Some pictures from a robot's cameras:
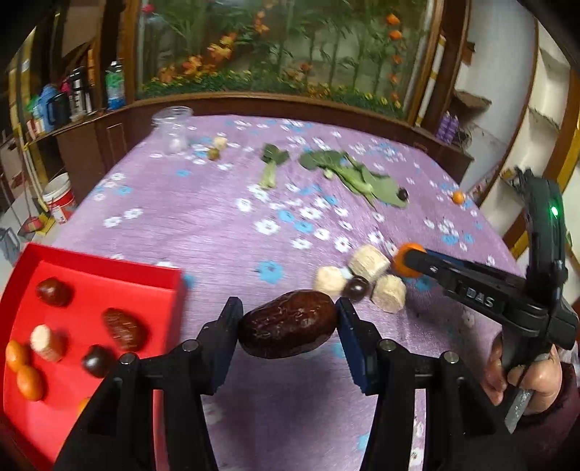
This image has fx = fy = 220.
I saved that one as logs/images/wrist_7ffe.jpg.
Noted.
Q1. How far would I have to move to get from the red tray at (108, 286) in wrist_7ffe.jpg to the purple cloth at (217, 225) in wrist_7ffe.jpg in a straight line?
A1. 14.4 centimetres.

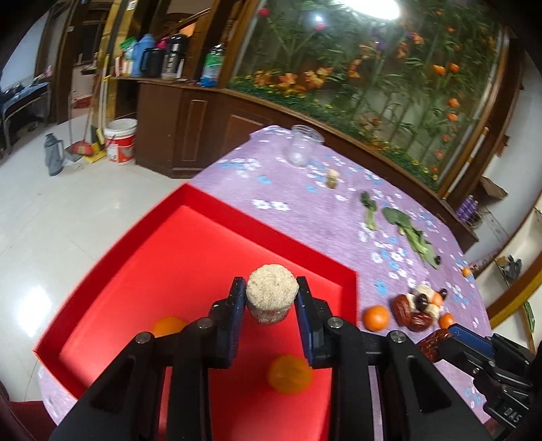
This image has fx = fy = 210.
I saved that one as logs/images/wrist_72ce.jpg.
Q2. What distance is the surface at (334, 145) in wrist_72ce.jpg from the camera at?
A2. 122.0 centimetres.

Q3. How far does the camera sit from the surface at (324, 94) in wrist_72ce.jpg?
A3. 110.1 centimetres.

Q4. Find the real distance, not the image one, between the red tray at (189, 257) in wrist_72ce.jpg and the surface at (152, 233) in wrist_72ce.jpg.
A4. 4.9 centimetres.

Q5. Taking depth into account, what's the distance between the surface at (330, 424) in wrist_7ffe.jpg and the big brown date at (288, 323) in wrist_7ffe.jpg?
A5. 10.8 centimetres.

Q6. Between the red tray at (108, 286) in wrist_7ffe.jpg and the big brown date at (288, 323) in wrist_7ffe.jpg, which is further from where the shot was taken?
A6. The red tray.

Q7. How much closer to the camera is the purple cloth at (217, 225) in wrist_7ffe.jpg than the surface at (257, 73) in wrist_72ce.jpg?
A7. 84.2 centimetres.

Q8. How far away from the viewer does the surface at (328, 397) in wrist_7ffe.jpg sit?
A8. 14.1 centimetres.

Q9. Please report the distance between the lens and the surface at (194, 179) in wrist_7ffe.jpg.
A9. 31.5 centimetres.

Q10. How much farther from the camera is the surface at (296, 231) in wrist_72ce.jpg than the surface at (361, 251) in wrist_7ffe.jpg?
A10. 8.8 centimetres.

